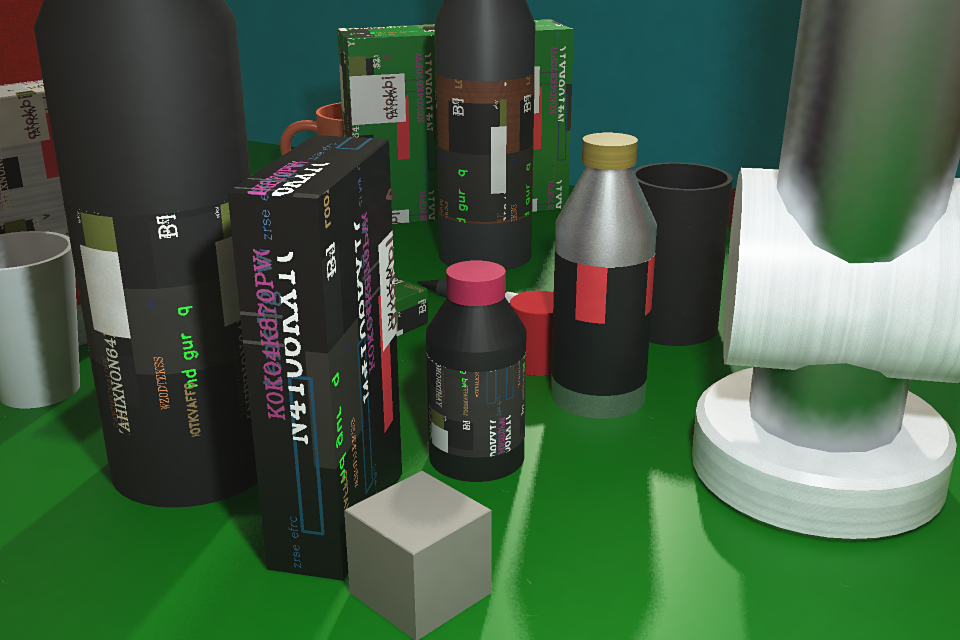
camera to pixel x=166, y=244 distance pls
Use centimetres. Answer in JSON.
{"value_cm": 47.6}

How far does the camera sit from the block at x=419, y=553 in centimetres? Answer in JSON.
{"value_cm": 42.4}

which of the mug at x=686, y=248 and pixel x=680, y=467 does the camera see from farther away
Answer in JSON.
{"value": "mug at x=686, y=248"}

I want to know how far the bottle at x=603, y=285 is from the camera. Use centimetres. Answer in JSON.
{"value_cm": 58.0}

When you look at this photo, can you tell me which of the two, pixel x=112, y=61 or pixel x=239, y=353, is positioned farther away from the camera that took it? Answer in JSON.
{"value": "pixel x=239, y=353"}

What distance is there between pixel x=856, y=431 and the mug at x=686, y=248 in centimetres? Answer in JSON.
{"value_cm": 20.3}

